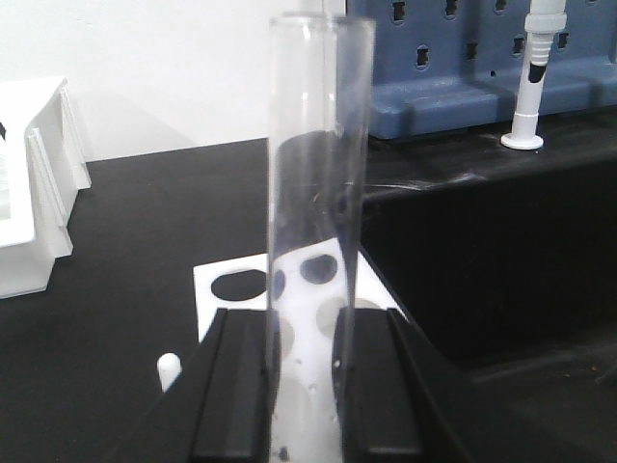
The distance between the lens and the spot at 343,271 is 0.097 metres.
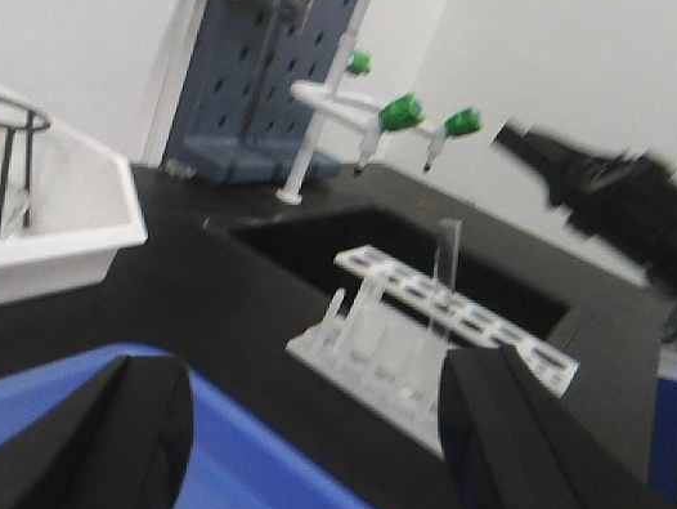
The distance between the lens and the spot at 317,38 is 1.104 metres.
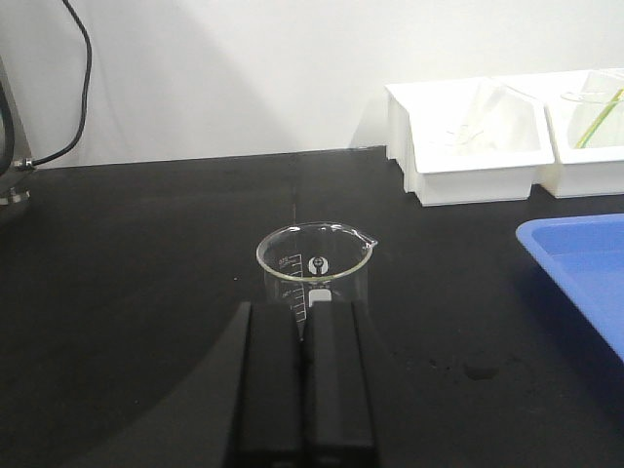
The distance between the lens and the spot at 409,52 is 0.764 metres.
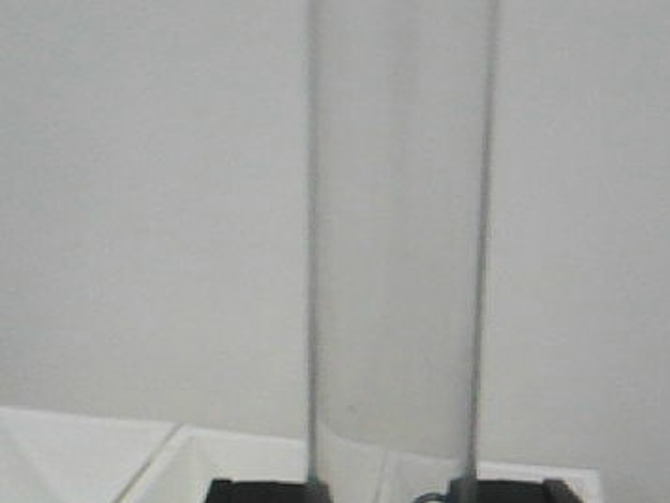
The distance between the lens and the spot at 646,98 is 0.632 metres.
